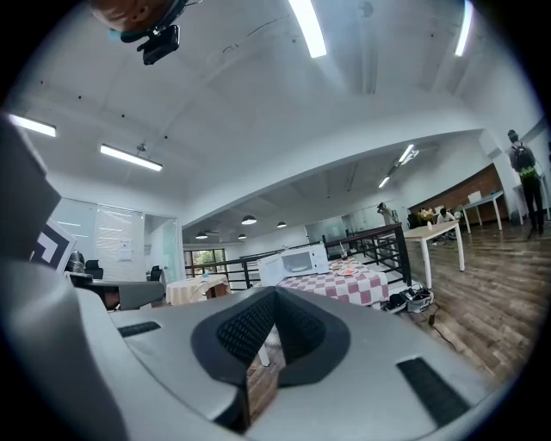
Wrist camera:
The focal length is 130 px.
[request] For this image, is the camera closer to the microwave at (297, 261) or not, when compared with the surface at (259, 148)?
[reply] Yes.
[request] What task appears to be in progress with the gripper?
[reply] No specific task is evident, as the gripper does not appear to be holding or manipulating anything and is simply facing a large indoor room.
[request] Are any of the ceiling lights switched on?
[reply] Yes, several of the ceiling lights are switched on.
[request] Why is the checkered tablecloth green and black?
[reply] The checkered tablecloth is not green and black; it is a reddish-pink and white.
